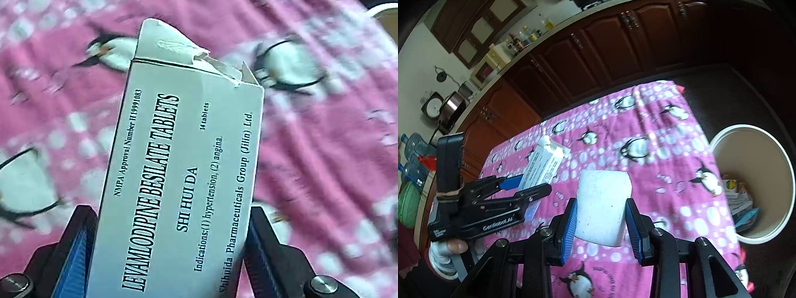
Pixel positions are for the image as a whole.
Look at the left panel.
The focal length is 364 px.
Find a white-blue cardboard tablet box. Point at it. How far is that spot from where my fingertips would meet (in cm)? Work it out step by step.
Where the fingertips would meet: at (167, 225), depth: about 13.1 cm
White-blue cardboard tablet box: at (174, 216), depth: about 10.5 cm
Ahead = object depth - fingertip depth = 10.5 - 13.1 = -2.6 cm
Right of the fingertips: about 0.2 cm
Down from the fingertips: about -1.0 cm
Distance = sqrt(ahead^2 + right^2 + down^2) = sqrt((-2.6)^2 + 0.2^2 + (-1.0)^2) = 2.8 cm
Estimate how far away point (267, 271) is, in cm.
8.7
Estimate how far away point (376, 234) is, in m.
0.18
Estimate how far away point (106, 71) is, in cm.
23.5
